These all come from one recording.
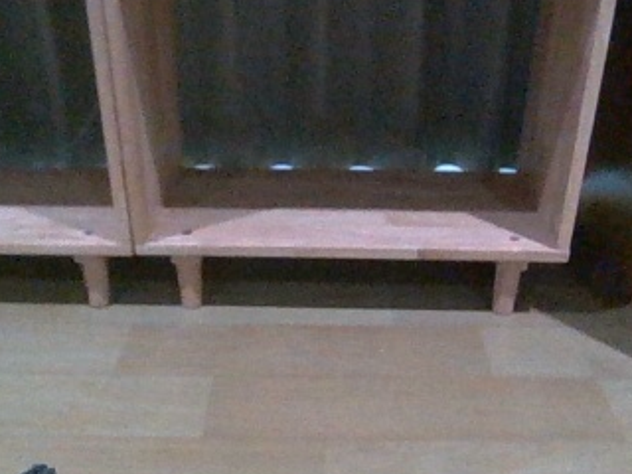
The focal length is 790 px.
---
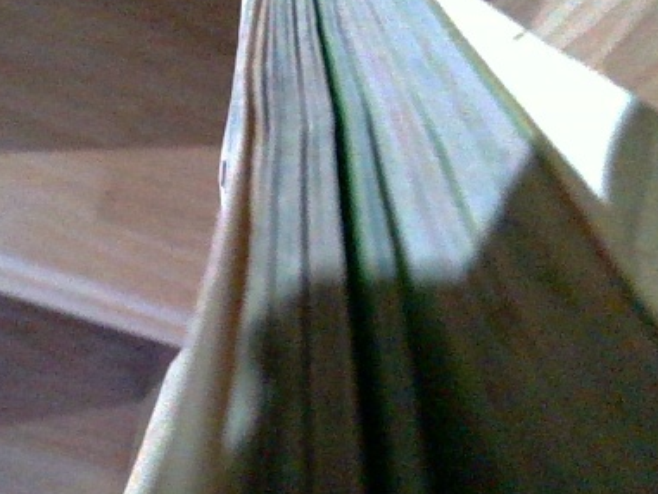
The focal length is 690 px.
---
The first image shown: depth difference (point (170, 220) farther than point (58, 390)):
10.2 inches
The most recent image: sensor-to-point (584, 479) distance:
2.7 inches
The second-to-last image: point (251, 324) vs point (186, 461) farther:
point (251, 324)
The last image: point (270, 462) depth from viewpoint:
2.7 inches
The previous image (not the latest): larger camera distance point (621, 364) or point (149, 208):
point (149, 208)
